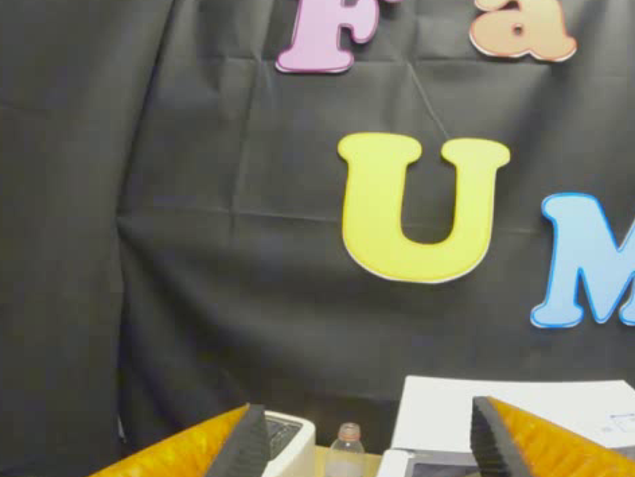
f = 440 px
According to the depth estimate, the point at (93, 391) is 32.3 in from the camera.
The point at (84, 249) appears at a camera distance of 32.2 in.
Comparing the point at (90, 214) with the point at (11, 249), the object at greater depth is the point at (90, 214).
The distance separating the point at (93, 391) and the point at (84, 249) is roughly 14.1 in.
